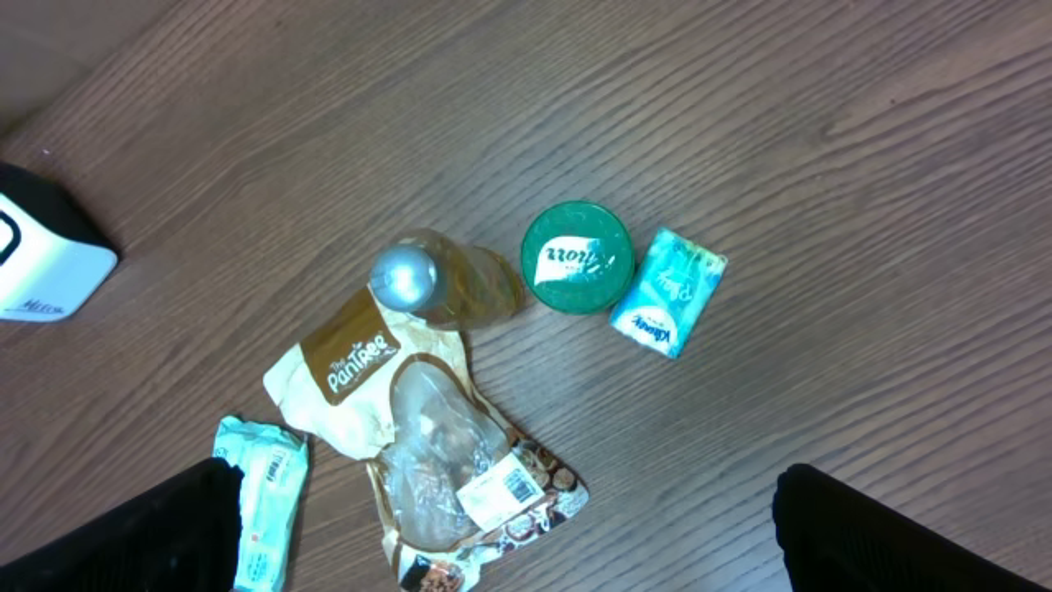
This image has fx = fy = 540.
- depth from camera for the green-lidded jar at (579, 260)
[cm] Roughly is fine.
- 30 cm
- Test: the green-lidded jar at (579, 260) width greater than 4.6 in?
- No
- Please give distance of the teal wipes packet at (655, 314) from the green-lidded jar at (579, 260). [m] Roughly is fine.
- 0.08 m
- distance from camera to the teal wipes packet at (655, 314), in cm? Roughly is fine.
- 35 cm
